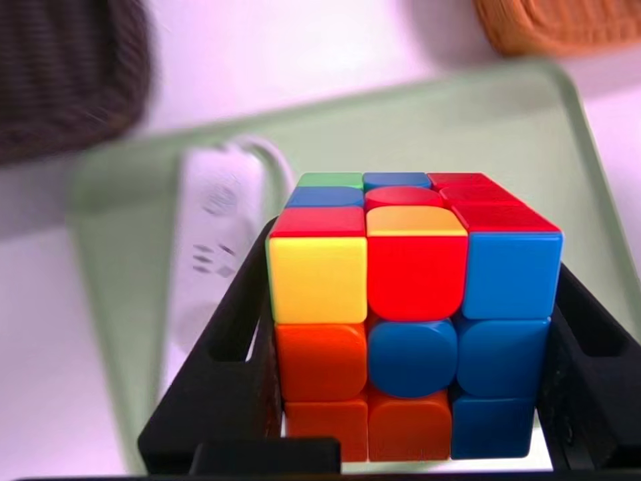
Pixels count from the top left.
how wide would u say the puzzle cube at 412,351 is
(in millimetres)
19 millimetres.
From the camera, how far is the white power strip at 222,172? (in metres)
0.275 metres.
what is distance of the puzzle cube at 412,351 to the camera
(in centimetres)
9.4 centimetres.
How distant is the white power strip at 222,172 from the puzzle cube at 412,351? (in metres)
0.218 metres.
